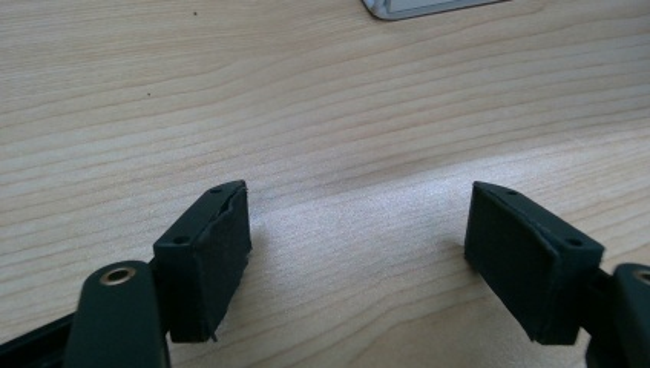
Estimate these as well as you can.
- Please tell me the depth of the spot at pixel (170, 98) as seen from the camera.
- Around 0.137 m.
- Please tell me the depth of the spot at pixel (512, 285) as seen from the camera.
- Around 0.073 m.
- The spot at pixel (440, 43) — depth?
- Around 0.155 m.
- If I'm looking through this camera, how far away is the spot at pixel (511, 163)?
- Around 0.122 m.
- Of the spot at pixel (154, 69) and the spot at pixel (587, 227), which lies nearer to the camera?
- The spot at pixel (587, 227).
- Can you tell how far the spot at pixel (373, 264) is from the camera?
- Around 0.103 m.
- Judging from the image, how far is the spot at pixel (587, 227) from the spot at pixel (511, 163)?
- Around 0.032 m.
